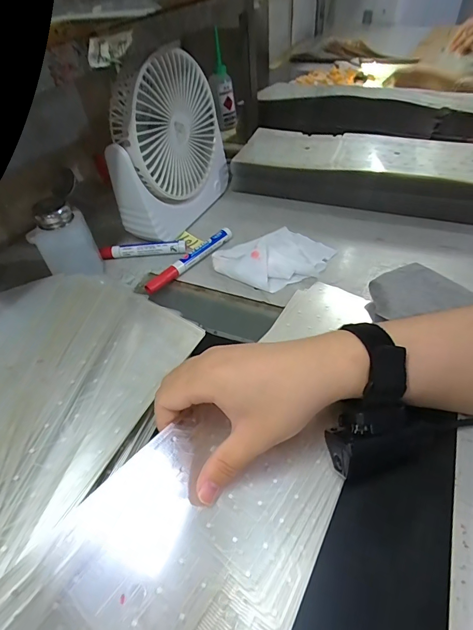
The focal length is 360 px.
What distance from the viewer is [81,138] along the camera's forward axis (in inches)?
25.44

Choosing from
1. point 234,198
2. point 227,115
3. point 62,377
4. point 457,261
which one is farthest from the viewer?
point 227,115

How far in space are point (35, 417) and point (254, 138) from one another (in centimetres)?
52.0

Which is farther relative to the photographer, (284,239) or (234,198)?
(234,198)

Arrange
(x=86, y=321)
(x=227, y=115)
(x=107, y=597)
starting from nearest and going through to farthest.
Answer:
(x=107, y=597) → (x=86, y=321) → (x=227, y=115)

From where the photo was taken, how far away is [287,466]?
26.8cm

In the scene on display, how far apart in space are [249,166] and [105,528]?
48.6 cm

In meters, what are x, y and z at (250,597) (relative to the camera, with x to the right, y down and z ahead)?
(0.009, 0.169, 0.216)

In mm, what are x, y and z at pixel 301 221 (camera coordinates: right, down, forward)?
(92, -132, 509)

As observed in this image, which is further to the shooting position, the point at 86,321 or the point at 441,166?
the point at 441,166

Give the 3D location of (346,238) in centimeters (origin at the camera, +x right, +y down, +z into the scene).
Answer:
(14.5, -10.0, 47.5)

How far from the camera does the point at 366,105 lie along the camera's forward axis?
0.572 m

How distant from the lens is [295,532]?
0.782ft

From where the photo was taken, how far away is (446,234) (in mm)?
459

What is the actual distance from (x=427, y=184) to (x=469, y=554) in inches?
15.50

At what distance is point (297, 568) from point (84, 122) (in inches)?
28.43

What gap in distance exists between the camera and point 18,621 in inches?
6.94

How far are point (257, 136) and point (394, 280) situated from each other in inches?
14.14

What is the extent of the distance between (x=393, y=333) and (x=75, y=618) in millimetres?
252

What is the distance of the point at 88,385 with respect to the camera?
0.948 ft

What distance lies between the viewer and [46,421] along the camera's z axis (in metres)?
0.269

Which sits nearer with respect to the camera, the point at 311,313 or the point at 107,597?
the point at 107,597

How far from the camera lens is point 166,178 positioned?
0.459 meters
